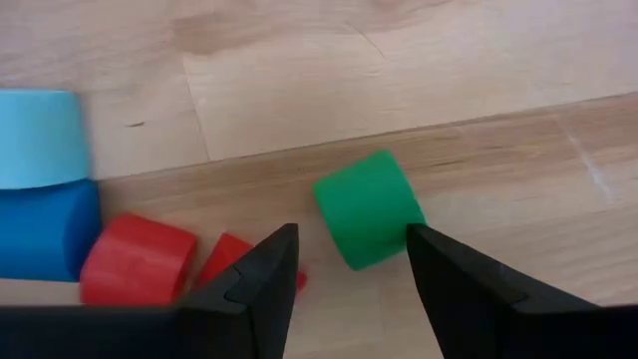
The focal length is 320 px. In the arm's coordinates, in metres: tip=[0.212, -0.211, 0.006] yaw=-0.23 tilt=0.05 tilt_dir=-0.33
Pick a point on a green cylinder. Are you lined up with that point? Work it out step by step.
Green cylinder: pixel (368, 208)
Spot straight below the gripper: (351, 238)
Error right in the image ≈ 0.006 m
Error up in the image ≈ 0.012 m
Image right, in the arm's axes = (cos(yaw), sin(yaw)) = (cos(-0.23), sin(-0.23)) = (0.974, -0.228)
Image up, in the arm's axes = (-sin(yaw), cos(yaw)) = (0.228, 0.974)
Move = error right × image right + error up × image up = 0.006 × (0.974, -0.228) + 0.012 × (0.228, 0.974) = (0.009, 0.010) m
Goal = tip + move = (0.212, -0.211) + (0.009, 0.010) = (0.221, -0.201) m
Length of the move = √(0.009² + 0.010²) = 0.013 m
Lined up (within 0.02 m)? 0.013 < 0.02, so yes
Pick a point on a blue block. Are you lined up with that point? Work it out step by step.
Blue block: pixel (45, 228)
Spot straight below the gripper: (351, 238)
Error right in the image ≈ -0.097 m
Error up in the image ≈ 0.008 m
Image right, in the arm's axes = (cos(yaw), sin(yaw)) = (cos(-0.23), sin(-0.23)) = (0.974, -0.228)
Image up, in the arm's axes = (-sin(yaw), cos(yaw)) = (0.228, 0.974)
Move = error right × image right + error up × image up = -0.097 × (0.974, -0.228) + 0.008 × (0.228, 0.974) = (-0.093, 0.030) m
Goal = tip + move = (0.212, -0.211) + (-0.093, 0.030) = (0.119, -0.181) m
Length of the move = √((-0.093)² + 0.030²) = 0.098 m
Lined up (within 0.02 m)? 0.098 ≥ 0.02, so no
